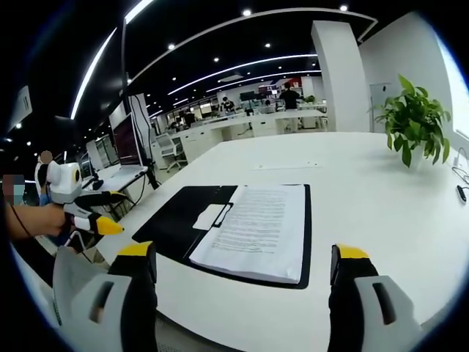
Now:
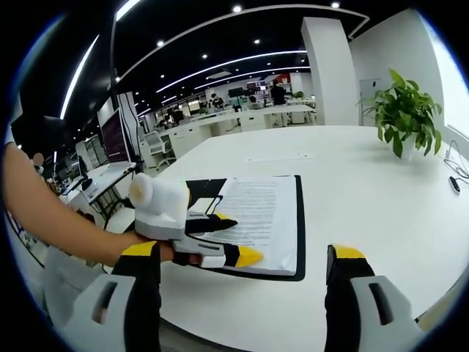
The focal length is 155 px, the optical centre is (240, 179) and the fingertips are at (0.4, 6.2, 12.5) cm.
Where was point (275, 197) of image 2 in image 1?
[284, 206]
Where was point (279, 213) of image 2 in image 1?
[287, 222]
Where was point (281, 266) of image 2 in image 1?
[286, 274]
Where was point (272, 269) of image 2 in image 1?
[277, 276]
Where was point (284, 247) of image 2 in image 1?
[290, 255]
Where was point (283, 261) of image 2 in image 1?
[288, 269]
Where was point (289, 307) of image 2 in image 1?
[291, 313]
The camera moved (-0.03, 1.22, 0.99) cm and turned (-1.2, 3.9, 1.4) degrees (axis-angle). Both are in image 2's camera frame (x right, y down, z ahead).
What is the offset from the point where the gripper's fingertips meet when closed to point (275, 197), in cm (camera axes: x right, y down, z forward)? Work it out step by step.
Same point in image 1: (284, 206)
Lens distortion: small
With the camera's turn undone = (284, 206) rotated by (1.2, -3.9, -1.4) degrees = (273, 201)
Disparity in y = 201 − 197 = 4 px, too small to triangulate
Estimated depth ≈ 35.7 cm
Right of the camera = (x − centre x) × depth / focal length = (275 − 240) × 35.7 / 155 = 8.1 cm
Down from the camera = (y − centre y) × depth / focal length = (197 − 179) × 35.7 / 155 = 4.1 cm
Offset = (right, down, depth) − fingertips = (8.1, 4.1, 35.7) − (0.4, 6.2, 12.5) = (7.7, -2.1, 23.2) cm
Would closing now pinch that exact spot? no
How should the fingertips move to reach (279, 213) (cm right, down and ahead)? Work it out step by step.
Same point in image 1: (287, 222)
Lens distortion: small
With the camera's turn undone = (287, 222) rotated by (1.2, -3.9, -1.4) degrees = (276, 217)
Disparity in y = 217 − 213 = 4 px, too small to triangulate
Estimated depth ≈ 30.7 cm
Right of the camera ≈ 8.1 cm
Down from the camera ≈ 7.0 cm
Offset = (right, down, depth) − fingertips = (8.1, 7.0, 30.7) − (0.4, 6.2, 12.5) = (7.7, 0.8, 18.2) cm
Would closing now pinch that exact spot? no
